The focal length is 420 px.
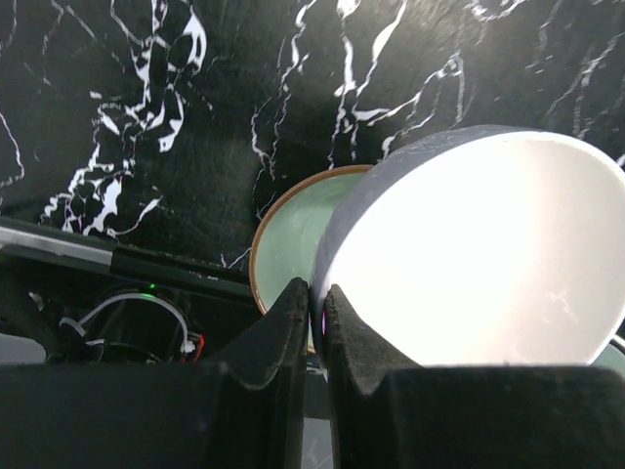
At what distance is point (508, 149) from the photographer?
0.479 feet

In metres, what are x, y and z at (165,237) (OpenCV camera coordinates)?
(-0.098, 0.002, 0.284)

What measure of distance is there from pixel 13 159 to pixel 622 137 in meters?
0.392

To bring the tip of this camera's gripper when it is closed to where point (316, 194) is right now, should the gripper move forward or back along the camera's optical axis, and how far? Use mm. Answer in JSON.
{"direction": "forward", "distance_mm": 68}

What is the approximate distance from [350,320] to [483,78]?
0.215 metres

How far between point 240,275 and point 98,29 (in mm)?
170

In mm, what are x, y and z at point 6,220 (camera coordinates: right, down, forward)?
(-194, -9, 269)

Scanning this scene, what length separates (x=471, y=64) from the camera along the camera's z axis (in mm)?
252

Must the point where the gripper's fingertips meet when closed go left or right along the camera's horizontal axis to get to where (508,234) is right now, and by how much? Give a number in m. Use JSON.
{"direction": "right", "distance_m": 0.080}

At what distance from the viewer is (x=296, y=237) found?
231 mm

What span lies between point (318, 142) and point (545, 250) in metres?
0.147

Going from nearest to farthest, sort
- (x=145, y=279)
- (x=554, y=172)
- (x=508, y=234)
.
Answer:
(x=554, y=172) < (x=508, y=234) < (x=145, y=279)

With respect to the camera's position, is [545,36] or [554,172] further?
[545,36]

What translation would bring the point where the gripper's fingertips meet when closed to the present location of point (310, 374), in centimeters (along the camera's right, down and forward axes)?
(-0.3, 9.7, 19.9)

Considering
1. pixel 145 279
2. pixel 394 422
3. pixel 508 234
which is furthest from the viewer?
pixel 145 279

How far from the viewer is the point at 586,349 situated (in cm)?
15.9

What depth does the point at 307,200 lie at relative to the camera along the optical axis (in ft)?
0.716

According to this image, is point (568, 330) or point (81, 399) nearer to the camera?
point (81, 399)

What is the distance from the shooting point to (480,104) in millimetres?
263

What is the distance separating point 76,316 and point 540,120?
34.7 cm

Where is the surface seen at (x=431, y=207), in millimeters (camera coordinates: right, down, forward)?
(48, -11, 170)

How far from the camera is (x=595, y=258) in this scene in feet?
0.509

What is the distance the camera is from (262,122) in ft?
0.840

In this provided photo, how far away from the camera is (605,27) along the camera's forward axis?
9.80 inches

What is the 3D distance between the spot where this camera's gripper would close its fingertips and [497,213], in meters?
0.081

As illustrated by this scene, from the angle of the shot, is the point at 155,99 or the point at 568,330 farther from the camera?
the point at 155,99
